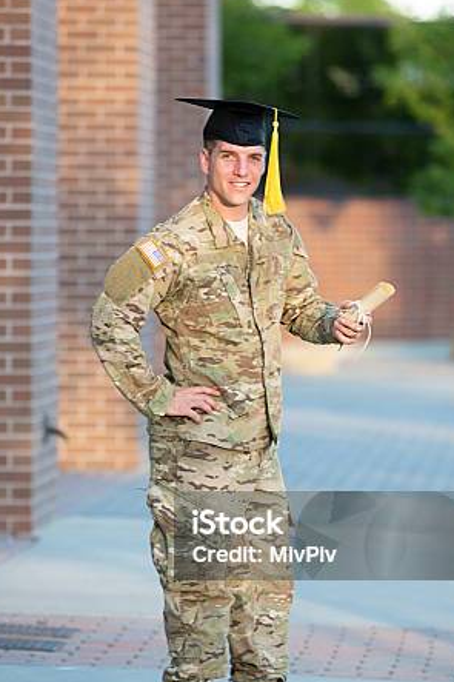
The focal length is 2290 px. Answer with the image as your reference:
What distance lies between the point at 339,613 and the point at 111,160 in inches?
235

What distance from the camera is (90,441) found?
1532cm

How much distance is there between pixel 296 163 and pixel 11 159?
23051 millimetres

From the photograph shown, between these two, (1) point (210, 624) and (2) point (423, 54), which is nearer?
(1) point (210, 624)

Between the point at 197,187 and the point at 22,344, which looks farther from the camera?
the point at 197,187

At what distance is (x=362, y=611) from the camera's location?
393 inches

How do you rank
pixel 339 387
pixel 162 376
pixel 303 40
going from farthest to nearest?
pixel 303 40, pixel 339 387, pixel 162 376

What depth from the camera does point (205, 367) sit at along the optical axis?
700 centimetres

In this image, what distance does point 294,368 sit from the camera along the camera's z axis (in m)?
26.2

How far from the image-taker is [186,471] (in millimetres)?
6992

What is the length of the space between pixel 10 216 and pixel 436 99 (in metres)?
19.3

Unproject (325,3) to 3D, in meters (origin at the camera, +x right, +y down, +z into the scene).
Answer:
(3.29, -11.27, 76.73)

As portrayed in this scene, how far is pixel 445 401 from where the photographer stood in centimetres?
2159

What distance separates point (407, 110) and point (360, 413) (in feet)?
51.3

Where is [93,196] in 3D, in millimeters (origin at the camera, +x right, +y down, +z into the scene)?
(-892, -964, 15284)

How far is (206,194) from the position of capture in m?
7.09

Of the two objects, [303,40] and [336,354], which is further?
[303,40]

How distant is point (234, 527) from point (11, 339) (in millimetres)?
5133

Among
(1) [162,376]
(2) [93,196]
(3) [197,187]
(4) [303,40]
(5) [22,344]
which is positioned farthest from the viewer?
(4) [303,40]

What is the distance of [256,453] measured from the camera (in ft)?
23.1

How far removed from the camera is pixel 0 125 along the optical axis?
473 inches

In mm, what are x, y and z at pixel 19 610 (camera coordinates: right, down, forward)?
(-888, 1151, 9779)

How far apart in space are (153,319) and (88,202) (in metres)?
1.24
